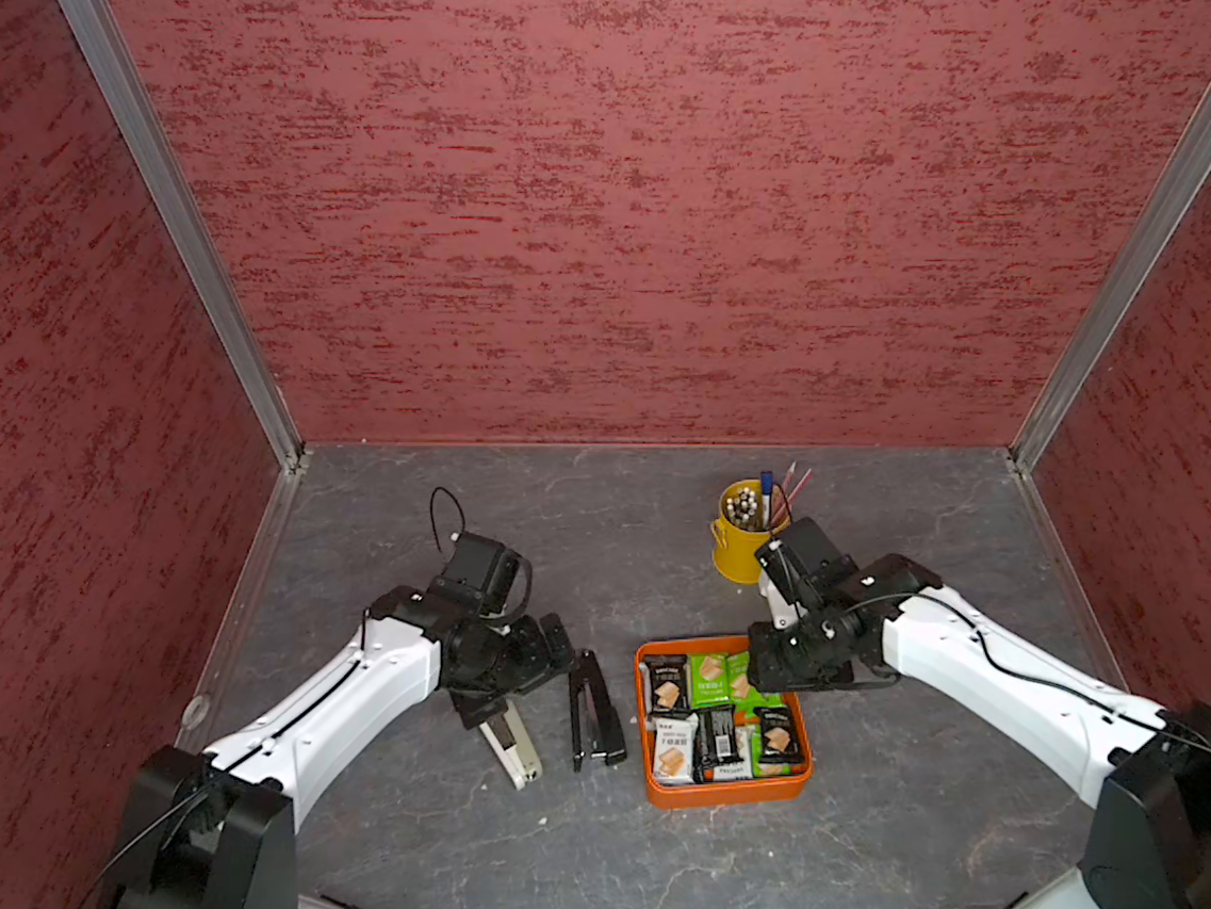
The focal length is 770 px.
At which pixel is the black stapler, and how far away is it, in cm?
(596, 734), 90.8 cm
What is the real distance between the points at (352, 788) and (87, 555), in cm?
37.7
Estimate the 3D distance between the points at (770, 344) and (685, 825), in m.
0.664
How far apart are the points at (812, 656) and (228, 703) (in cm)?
72.4
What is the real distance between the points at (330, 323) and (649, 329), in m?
0.451
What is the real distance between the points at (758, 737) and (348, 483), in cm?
72.4
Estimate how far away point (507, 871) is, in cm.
83.1
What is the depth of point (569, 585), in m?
1.073
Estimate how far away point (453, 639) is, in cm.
62.4
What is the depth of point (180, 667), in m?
0.985
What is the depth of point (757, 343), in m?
1.122
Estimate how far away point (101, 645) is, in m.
0.833
